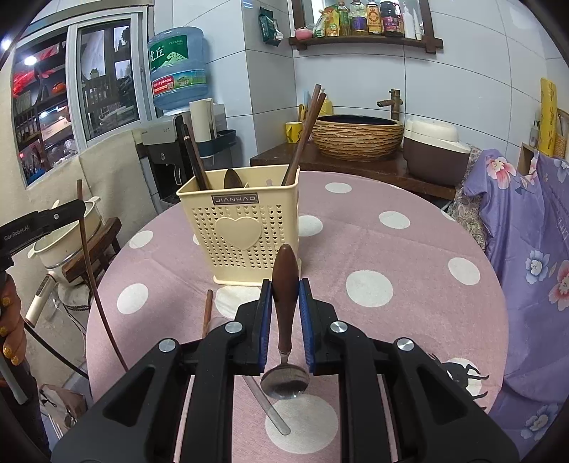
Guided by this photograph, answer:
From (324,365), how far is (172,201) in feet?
3.625

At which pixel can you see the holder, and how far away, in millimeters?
[244, 228], 248 millimeters

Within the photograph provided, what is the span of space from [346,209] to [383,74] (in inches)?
32.71

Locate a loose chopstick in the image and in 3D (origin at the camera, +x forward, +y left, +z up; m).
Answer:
(207, 312), at (0.268, 0.105, -0.111)

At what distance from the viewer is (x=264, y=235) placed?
25.4 centimetres

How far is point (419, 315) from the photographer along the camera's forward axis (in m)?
0.233

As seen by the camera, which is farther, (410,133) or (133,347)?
(410,133)

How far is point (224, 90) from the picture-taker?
809 mm

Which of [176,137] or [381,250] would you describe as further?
[176,137]

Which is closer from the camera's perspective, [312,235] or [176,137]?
[312,235]

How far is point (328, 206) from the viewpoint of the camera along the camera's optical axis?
481 millimetres

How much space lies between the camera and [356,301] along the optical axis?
0.884 ft

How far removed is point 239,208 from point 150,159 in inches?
36.64

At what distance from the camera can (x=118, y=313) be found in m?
0.263

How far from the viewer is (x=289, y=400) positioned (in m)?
0.172

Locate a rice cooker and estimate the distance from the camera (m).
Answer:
(437, 152), 0.480 m

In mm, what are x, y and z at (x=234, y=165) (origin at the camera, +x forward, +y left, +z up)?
(1023, 248, 314)

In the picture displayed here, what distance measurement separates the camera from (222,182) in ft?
0.947

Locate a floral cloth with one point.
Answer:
(526, 256)

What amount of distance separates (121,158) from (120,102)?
0.312 metres

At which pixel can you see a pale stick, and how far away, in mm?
(269, 407), 167 mm

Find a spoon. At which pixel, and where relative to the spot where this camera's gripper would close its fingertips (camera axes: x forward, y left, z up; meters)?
(286, 285), offset (-0.014, 0.000, 0.007)

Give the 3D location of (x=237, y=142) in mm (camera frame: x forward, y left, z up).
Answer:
(936, 222, 403)
